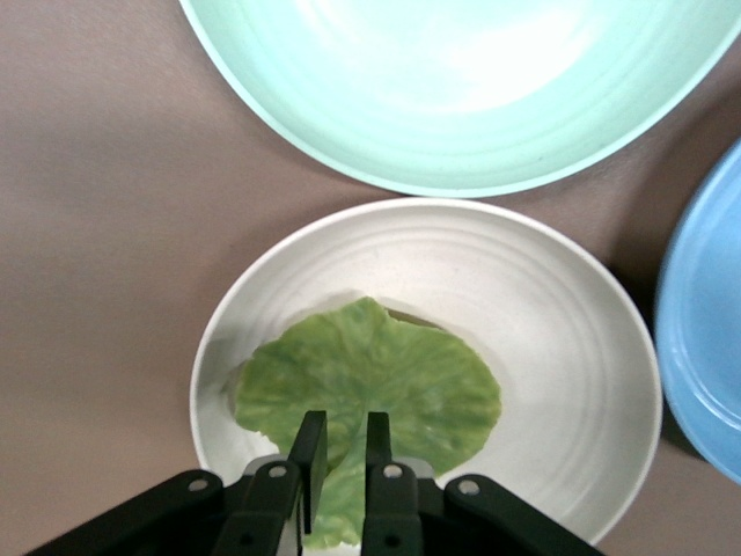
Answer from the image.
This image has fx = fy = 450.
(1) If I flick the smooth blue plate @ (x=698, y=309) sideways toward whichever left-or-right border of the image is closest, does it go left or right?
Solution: right
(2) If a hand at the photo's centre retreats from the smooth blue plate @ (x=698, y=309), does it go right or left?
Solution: left
